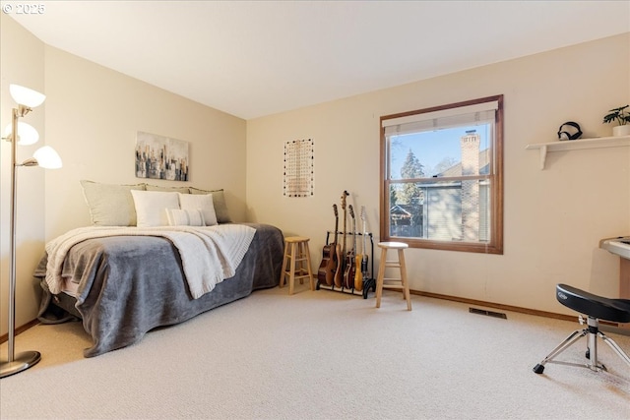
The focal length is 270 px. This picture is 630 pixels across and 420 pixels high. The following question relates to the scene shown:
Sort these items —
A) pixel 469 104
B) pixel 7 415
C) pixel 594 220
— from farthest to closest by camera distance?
pixel 469 104
pixel 594 220
pixel 7 415

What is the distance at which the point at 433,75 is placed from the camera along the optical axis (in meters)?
2.85

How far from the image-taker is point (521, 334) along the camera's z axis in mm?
2039

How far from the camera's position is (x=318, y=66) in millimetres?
2654

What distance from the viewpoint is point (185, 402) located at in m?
1.31

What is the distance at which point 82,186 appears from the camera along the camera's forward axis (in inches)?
98.7

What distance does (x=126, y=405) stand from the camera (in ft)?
4.21

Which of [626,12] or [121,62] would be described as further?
[121,62]

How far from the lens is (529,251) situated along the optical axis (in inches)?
97.3

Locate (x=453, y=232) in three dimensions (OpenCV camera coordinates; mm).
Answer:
(1456, 238, 2854)

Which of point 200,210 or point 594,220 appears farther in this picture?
point 200,210

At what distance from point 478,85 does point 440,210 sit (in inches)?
50.5

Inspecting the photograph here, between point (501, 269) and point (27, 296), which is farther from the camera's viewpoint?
point (501, 269)

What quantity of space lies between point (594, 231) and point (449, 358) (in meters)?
1.73

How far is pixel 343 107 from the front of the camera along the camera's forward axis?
11.3 feet

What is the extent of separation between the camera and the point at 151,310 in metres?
1.99

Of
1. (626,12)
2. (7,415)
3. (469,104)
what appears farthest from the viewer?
(469,104)

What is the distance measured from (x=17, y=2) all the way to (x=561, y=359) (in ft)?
14.1

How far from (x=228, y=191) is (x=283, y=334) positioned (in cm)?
257

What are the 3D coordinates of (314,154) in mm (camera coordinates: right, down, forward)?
(-7, -746, 3668)

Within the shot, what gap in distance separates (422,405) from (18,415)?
1837 mm

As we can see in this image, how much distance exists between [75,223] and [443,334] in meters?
3.31

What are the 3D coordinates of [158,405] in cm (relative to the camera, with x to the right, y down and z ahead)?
(-74, 93, 129)
